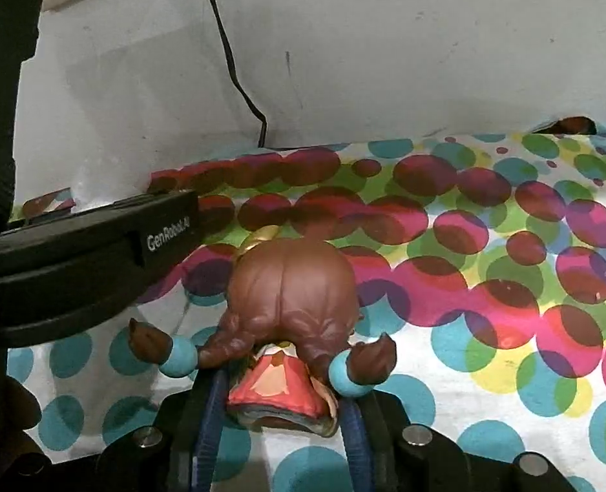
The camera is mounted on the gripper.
How far away from the viewer does point (314, 143) sit? Report lengths in centimeters. Return JSON.
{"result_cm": 21.9}
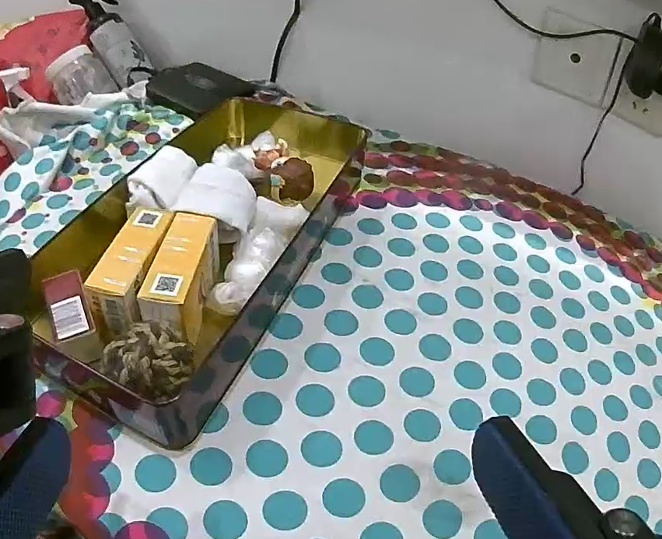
How far away from the viewer does point (127, 422) sit? Report lengths in centimeters. Return JSON.
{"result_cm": 25.1}
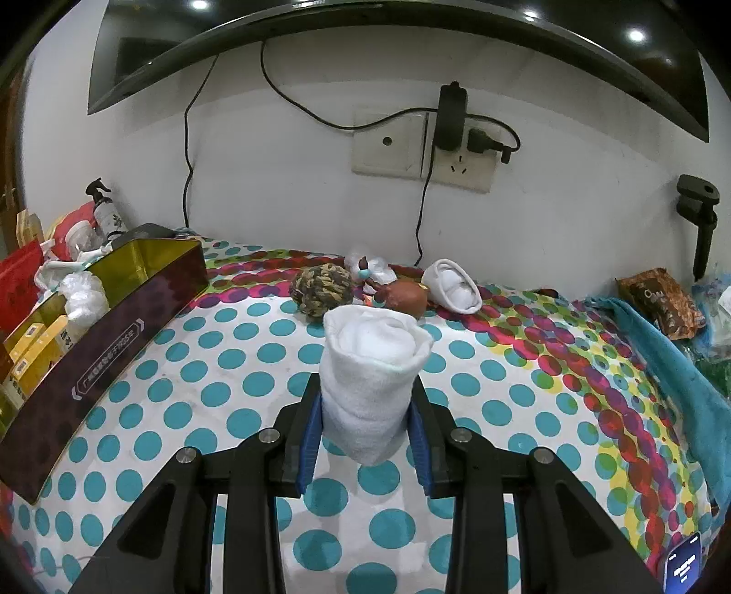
How far away from the viewer does point (225, 267) sit? Report lengths in centimeters. Return JSON.
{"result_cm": 33.9}
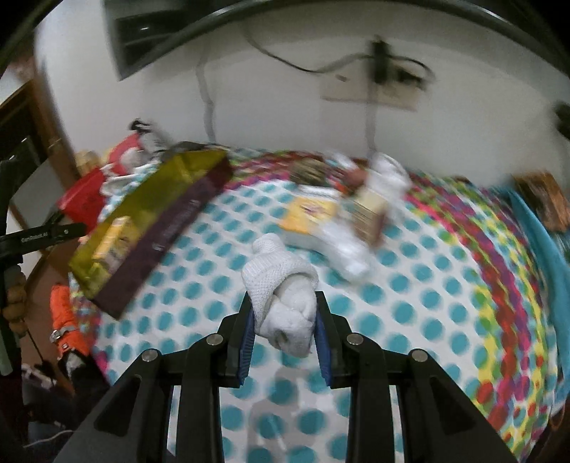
How far away from the viewer does point (444, 200) sit? Report lengths in centimeters. Return JSON.
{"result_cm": 27.5}
